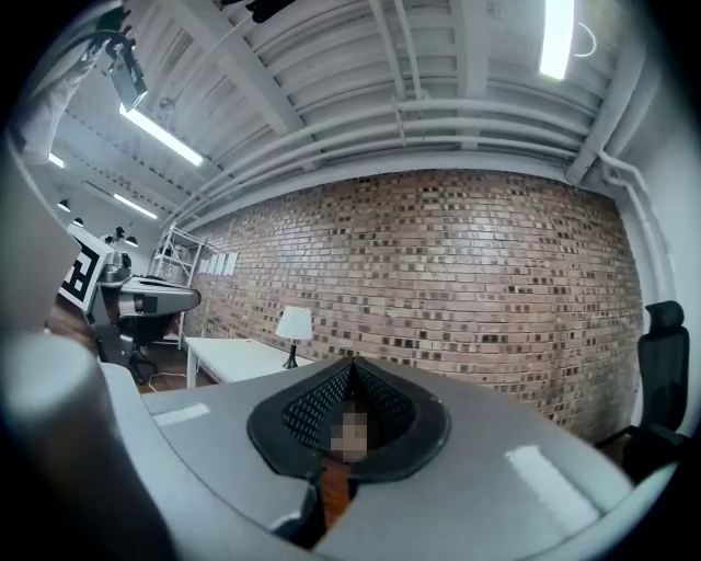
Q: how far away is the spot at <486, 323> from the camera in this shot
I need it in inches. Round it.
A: 32
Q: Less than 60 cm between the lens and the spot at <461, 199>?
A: no
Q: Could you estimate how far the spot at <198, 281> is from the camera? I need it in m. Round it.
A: 2.03
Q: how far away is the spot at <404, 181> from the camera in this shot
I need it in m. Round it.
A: 1.28
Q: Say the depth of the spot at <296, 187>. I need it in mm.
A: 1743
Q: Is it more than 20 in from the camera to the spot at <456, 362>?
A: yes
